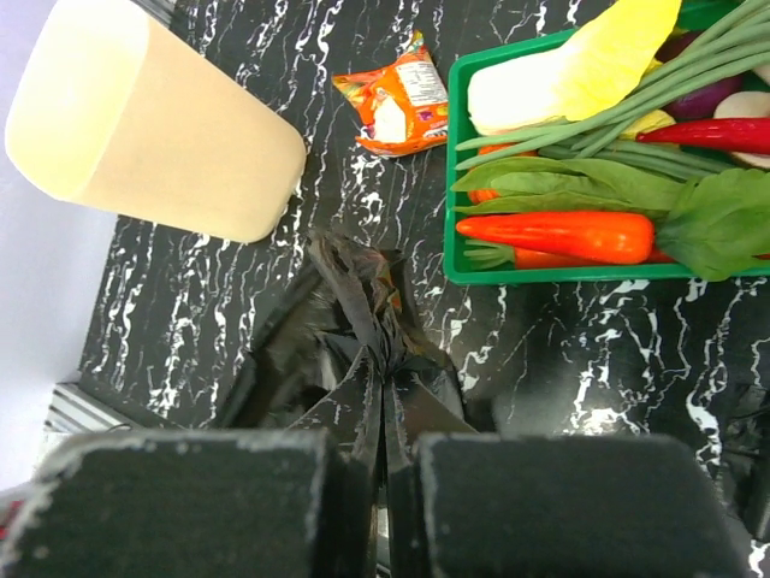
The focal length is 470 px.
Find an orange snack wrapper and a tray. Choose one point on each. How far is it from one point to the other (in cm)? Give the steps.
Orange snack wrapper: at (400, 99), depth ≈ 54.7 cm
Tray: at (463, 131), depth ≈ 50.2 cm
Difference across the image ≈ 8.6 cm
Depth difference = 54.7 - 50.2 = 4.5 cm
Distance = √(difference across the image² + depth difference²) = √(8.6² + 4.5²) = 9.7 cm
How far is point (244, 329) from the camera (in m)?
0.676
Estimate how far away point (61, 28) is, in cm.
51.5
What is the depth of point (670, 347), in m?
0.435
